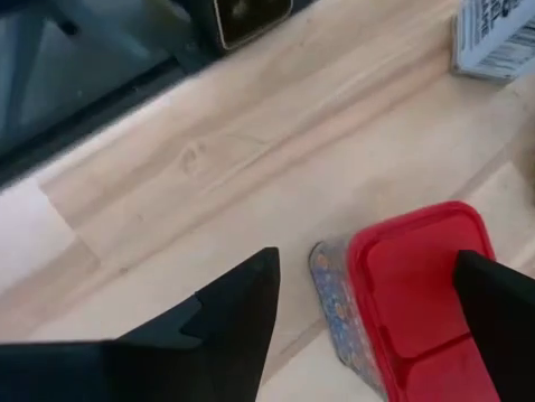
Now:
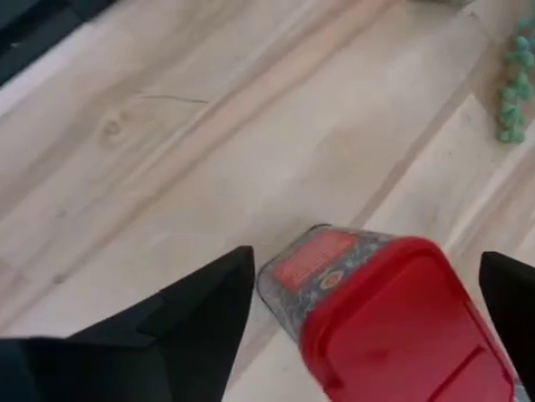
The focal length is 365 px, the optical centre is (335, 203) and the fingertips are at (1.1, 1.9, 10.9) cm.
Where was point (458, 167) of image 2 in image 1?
[491, 228]
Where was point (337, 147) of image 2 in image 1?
[374, 194]
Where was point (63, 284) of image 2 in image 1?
[126, 275]
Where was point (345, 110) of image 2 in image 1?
[383, 163]
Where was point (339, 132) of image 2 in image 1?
[377, 181]
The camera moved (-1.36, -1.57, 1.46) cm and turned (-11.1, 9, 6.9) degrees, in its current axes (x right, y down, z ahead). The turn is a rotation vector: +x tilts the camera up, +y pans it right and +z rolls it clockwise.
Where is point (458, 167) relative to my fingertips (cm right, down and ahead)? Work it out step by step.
In image 1: (491, 228)
Lens distortion: small
Without the rotation = (491, 228) rotated by (11.1, -9, -6.9) degrees = (426, 143)
Parallax in x = 426 - 458 = -32 px
Pixels from centre = 426 - 335 = 91 px
Depth = (focal length × move right - pixels from centre × move ahead) / parallax = (365 × (-1.36) - 91 × 1.46) / (-32) = (-496.4 - 132.86) / (-32) = -629.26 / (-32) = 19.7 cm
Right of the camera = (x - centre x) × depth / focal length = (458 - 335) × 19.7 / 365 = 6.6 cm
Down from the camera = (y - centre y) × depth / focal length = (167 - 203) × 19.7 / 365 = -1.9 cm
From the fingertips = (right, down, depth) - fingertips = (6.6, -1.9, 19.7) - (1.1, 1.9, 10.9) = (5.5, -3.8, 8.8) cm
Between the fingers? no
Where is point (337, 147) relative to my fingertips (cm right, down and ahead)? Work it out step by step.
In image 1: (374, 194)
Lens distortion: small
Without the rotation = (374, 194) rotated by (11.1, -9, -6.9) degrees = (311, 121)
Parallax in x = 311 - 337 = -26 px
Pixels from centre = 311 - 335 = -24 px
Depth = (focal length × move right - pixels from centre × move ahead) / parallax = (365 × (-1.36) - (-24) × 1.46) / (-26) = (-496.4 - (-35.04)) / (-26) = -461.36 / (-26) = 17.7 cm
Right of the camera = (x - centre x) × depth / focal length = (337 - 335) × 17.7 / 365 = 0.1 cm
Down from the camera = (y - centre y) × depth / focal length = (147 - 203) × 17.7 / 365 = -2.7 cm
From the fingertips = (right, down, depth) - fingertips = (0.1, -2.7, 17.7) - (1.1, 1.9, 10.9) = (-1.0, -4.6, 6.8) cm
Between the fingers? no
